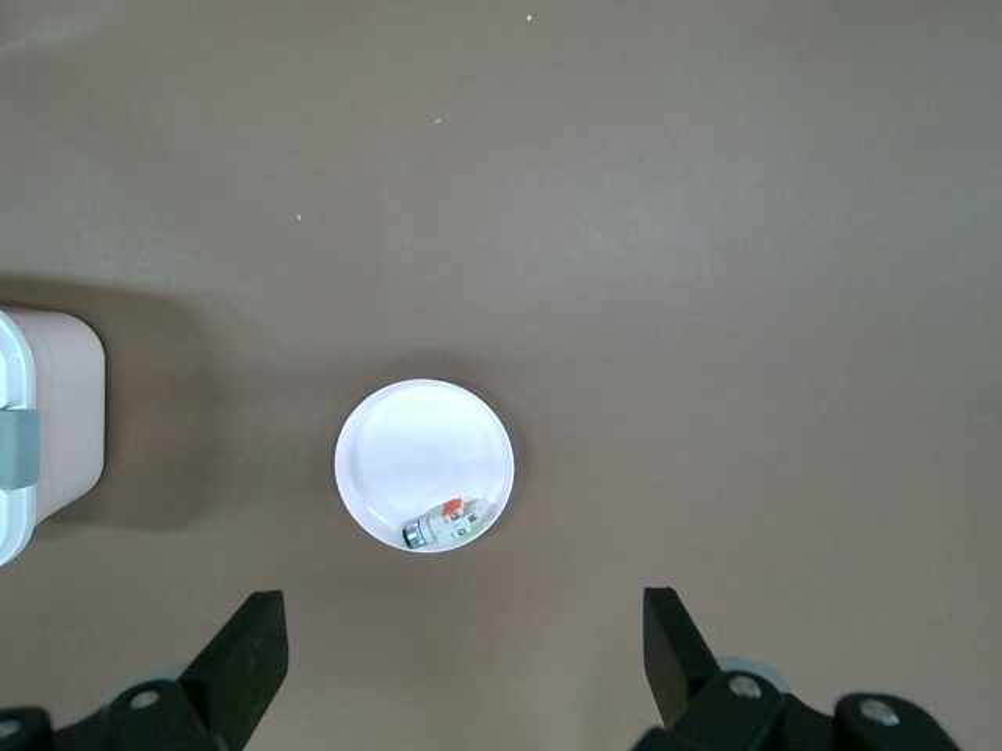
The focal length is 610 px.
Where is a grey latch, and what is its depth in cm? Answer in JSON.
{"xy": [19, 423], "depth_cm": 47.9}
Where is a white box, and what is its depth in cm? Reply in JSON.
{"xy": [50, 351], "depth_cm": 53.0}
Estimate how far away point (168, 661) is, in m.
0.675
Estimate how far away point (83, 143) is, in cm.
59.4
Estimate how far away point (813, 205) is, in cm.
58.9
